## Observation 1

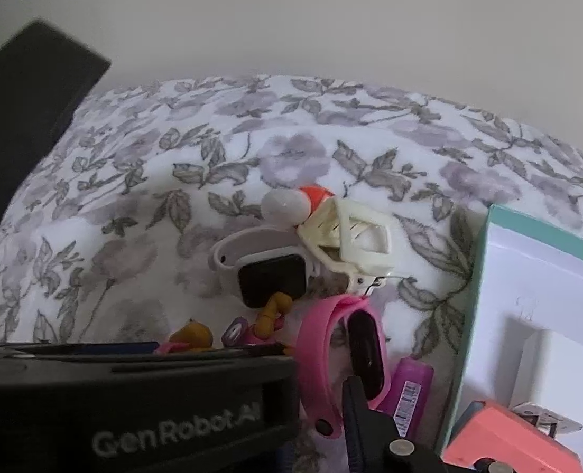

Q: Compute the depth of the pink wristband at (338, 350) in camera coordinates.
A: The range from the camera to the pink wristband at (338, 350) is 6.3 inches.
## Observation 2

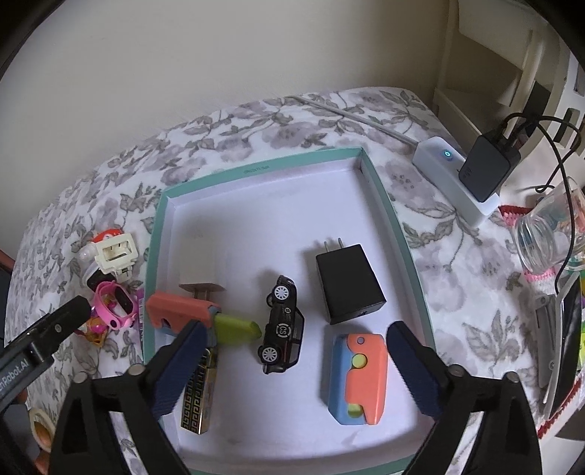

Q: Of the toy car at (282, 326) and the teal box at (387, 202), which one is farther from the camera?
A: Measured from the camera, the farther of the teal box at (387, 202) and the toy car at (282, 326) is the teal box.
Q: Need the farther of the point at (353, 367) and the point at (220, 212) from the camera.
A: When the point at (353, 367) and the point at (220, 212) are compared by camera distance, the farther is the point at (220, 212).
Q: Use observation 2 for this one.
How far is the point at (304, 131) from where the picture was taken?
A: From the lens, the point at (304, 131) is about 11.5 inches away.
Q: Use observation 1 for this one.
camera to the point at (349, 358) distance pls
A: The picture puts the point at (349, 358) at a depth of 6.2 inches.
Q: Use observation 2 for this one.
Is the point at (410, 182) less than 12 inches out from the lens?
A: Yes
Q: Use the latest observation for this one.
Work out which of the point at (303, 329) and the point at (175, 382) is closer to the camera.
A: From the camera's viewpoint, the closer of the point at (303, 329) and the point at (175, 382) is the point at (175, 382).
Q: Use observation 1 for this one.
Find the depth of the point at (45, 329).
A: The camera sees the point at (45, 329) at a depth of 7.7 inches.
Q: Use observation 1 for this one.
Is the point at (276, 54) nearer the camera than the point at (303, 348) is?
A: No
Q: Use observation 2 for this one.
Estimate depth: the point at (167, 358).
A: Relative to the camera, the point at (167, 358) sits at a depth of 2.8 inches.
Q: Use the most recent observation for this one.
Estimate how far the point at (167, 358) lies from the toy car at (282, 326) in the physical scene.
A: The distance of the toy car at (282, 326) from the point at (167, 358) is about 3.5 inches.
